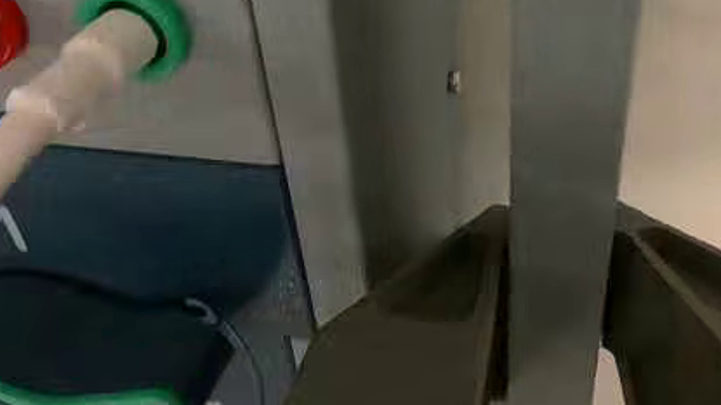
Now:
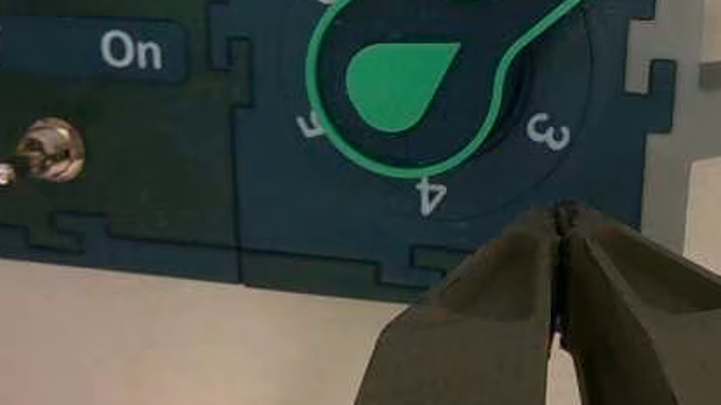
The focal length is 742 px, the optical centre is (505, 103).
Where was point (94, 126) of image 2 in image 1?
out of view
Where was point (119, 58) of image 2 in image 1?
out of view
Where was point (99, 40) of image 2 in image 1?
out of view
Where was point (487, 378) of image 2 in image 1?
on the gripper
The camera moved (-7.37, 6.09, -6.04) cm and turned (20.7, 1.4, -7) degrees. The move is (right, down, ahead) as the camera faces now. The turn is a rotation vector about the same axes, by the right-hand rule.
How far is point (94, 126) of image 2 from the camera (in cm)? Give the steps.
In image 1: out of view, so can't triangulate
Depth ≈ 18.7 cm
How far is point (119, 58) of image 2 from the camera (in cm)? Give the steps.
In image 1: out of view, so can't triangulate
Depth ≈ 18.2 cm
